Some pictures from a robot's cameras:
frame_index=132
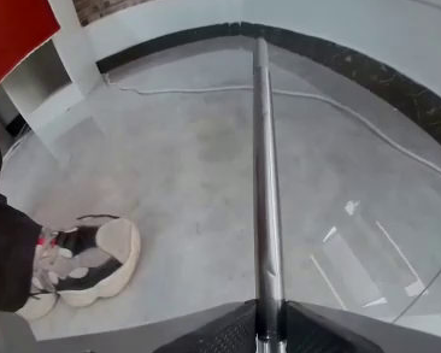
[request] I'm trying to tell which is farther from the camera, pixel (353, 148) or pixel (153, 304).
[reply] Pixel (353, 148).
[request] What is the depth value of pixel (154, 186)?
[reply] 29.3 cm.
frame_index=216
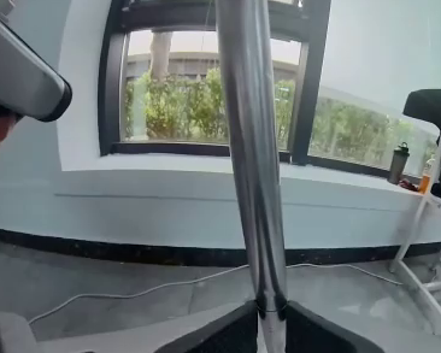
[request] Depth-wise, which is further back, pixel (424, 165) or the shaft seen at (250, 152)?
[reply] Pixel (424, 165).
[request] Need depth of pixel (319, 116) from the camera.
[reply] 84.0 cm.
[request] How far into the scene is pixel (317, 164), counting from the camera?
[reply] 82.4 cm.
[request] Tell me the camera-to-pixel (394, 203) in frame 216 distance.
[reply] 54.1 cm.
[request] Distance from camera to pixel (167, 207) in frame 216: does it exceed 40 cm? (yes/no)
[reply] Yes.
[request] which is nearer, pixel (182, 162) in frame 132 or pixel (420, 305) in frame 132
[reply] Pixel (420, 305) in frame 132.
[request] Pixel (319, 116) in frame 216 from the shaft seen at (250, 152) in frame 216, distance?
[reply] 94.6 cm.
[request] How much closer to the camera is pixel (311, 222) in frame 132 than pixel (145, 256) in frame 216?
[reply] 49.5 cm.
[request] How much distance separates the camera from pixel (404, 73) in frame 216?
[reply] 68.3 cm.
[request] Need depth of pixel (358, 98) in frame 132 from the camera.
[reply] 38.9 cm.
